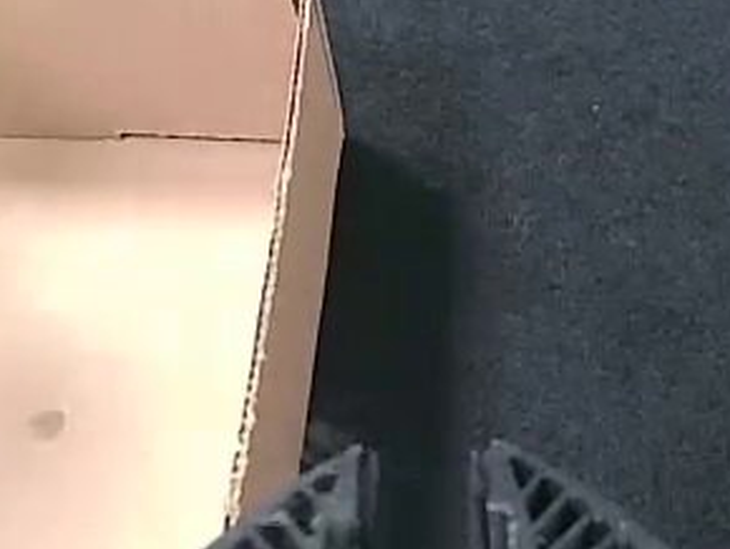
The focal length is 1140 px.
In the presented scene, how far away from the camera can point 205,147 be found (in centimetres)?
26.4

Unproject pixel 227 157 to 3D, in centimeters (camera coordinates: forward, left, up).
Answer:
(26.2, 3.0, 2.6)

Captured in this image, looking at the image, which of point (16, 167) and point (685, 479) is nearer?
point (685, 479)

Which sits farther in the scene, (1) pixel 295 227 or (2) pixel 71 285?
(2) pixel 71 285

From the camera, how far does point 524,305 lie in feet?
0.769

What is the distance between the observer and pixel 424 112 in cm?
26.3

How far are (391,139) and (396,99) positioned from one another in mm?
11

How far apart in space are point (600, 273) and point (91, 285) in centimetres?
10.8

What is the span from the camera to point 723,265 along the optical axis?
23.2 centimetres

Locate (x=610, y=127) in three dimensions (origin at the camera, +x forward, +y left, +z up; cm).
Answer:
(25.3, -5.5, 3.3)

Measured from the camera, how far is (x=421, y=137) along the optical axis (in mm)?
259

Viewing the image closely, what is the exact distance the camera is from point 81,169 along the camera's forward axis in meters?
0.265

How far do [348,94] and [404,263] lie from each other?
0.156 ft

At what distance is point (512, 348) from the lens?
23.0 cm

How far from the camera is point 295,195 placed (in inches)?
7.82

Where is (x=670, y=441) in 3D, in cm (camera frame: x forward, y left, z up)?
(21.5, -5.9, -3.2)

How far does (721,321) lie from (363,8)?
116mm

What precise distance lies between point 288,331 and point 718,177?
0.346 ft

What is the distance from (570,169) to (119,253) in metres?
0.099

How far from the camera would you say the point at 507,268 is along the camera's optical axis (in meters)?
0.240
